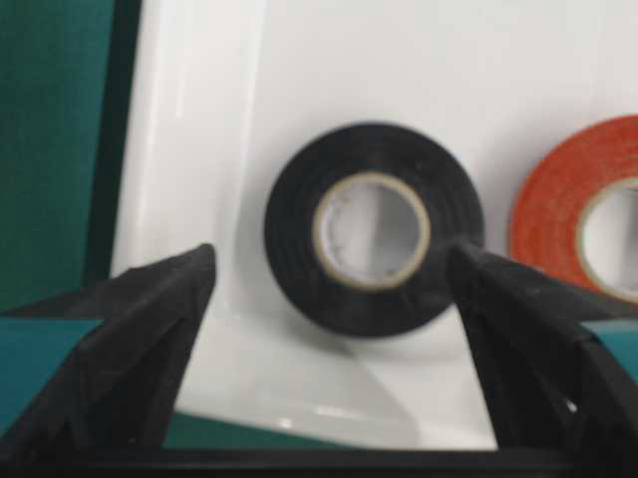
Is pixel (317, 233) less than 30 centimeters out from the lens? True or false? true
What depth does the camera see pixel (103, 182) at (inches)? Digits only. 9.3
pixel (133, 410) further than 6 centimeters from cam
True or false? true
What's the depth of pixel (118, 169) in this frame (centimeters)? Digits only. 23.4
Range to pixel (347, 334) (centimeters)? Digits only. 20.0
